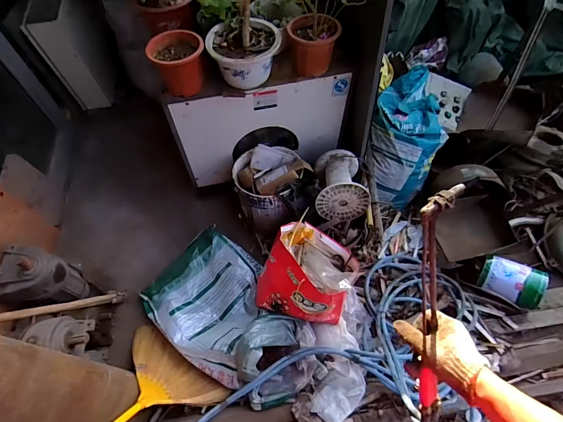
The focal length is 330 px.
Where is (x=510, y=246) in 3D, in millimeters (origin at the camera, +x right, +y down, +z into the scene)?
(1024, 162, 1541)

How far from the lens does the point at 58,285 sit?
48.75 inches

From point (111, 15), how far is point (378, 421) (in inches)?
95.54

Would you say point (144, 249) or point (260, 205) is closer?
point (260, 205)

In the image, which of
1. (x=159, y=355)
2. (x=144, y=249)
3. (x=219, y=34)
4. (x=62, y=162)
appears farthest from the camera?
(x=62, y=162)

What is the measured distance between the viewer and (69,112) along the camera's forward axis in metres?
1.93

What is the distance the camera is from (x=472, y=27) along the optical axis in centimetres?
203.7

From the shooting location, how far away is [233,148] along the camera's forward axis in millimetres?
1492

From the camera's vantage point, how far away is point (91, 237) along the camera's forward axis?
5.150ft

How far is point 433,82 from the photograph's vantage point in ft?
6.38

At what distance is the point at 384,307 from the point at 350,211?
40.2cm

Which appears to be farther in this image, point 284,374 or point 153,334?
point 153,334

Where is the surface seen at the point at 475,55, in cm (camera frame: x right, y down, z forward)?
(114.4, -92.3, 202.8)

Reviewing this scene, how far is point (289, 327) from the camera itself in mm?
1246

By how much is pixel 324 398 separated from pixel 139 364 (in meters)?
0.69

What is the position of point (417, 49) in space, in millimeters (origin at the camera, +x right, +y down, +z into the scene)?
(837, -1003, 2107)

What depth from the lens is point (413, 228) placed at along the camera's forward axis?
1.59 meters

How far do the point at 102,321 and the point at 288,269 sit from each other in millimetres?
826

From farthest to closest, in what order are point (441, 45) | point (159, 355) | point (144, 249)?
point (441, 45) > point (144, 249) > point (159, 355)

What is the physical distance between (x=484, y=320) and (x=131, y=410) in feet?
4.54

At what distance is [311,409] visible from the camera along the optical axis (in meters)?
1.21

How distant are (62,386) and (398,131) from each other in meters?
1.48

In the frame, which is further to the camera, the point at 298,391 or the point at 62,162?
the point at 62,162
